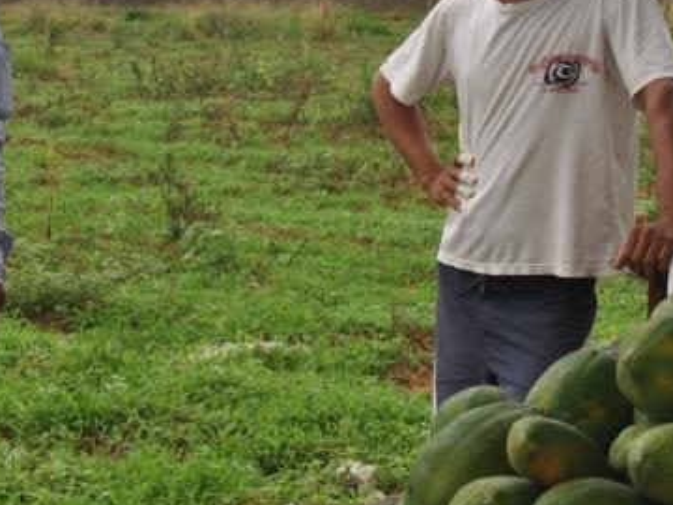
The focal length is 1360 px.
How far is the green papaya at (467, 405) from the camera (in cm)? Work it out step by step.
Edge pixels: (430, 428), (509, 393)
Actual span ≈ 11.0 cm
Apparent span = sqrt((509 - 430)^2 + (428 - 393)^2) = 86 px
Depth = focal length * actual span / apparent span = 1360 * 11.0 / 86 = 174.0 cm
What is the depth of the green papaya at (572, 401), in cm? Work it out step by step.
Edge pixels: (541, 375), (632, 422)
Actual span ≈ 11.8 cm
Apparent span = sqrt((632 - 541)^2 + (422 - 375)^2) = 102 px
Depth = focal length * actual span / apparent span = 1360 * 11.8 / 102 = 157.3 cm
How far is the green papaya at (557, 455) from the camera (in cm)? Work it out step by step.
Edge pixels: (505, 452), (604, 452)
Actual span ≈ 10.5 cm
Apparent span = 604 - 505 = 99 px
Depth = focal length * actual span / apparent span = 1360 * 10.5 / 99 = 144.2 cm
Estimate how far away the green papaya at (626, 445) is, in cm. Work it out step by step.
Edge pixels: (647, 419), (611, 470)
Actual span ≈ 6.7 cm
Apparent span = sqrt((647 - 611)^2 + (470 - 419)^2) = 62 px
Depth = focal length * actual span / apparent span = 1360 * 6.7 / 62 = 147.0 cm
